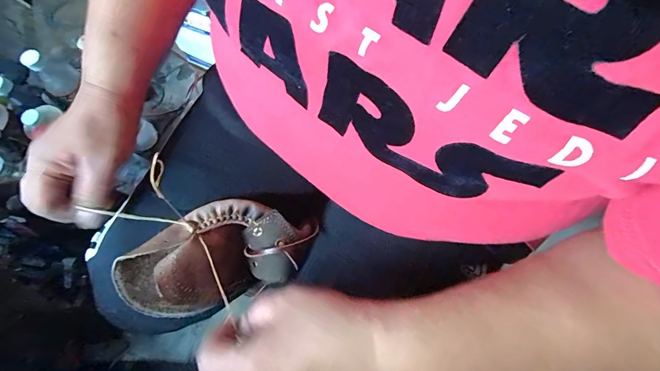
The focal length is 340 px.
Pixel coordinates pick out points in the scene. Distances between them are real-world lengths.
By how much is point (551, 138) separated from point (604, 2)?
4.4 cm

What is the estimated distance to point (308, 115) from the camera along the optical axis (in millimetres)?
199

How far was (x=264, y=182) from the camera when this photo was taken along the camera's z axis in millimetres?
326

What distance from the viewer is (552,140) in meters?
0.125

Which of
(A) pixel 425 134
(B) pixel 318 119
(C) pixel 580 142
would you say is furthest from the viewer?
(B) pixel 318 119

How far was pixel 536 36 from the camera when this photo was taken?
112 mm

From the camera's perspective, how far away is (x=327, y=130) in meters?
0.197

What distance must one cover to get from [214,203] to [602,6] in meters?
0.270

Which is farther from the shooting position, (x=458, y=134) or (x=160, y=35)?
(x=160, y=35)

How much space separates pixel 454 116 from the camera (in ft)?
0.441

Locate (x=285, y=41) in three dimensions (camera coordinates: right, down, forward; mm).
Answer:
(-22, -70, 165)

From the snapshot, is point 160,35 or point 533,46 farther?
point 160,35

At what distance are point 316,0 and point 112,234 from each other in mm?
295

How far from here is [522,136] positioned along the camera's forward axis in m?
0.128

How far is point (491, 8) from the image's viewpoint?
0.115m

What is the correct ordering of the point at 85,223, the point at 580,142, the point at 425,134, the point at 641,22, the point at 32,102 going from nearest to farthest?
1. the point at 641,22
2. the point at 580,142
3. the point at 425,134
4. the point at 85,223
5. the point at 32,102

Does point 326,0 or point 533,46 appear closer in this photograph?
point 533,46

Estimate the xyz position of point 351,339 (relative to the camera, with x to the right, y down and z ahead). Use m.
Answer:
(0.013, 0.092, 0.202)

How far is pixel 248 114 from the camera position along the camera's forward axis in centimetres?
26.5

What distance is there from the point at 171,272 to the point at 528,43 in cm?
26.5

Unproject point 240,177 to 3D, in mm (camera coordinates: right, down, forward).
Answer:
(-86, -7, 326)

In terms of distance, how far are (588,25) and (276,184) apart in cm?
26.2

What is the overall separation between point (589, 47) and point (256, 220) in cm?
25.5
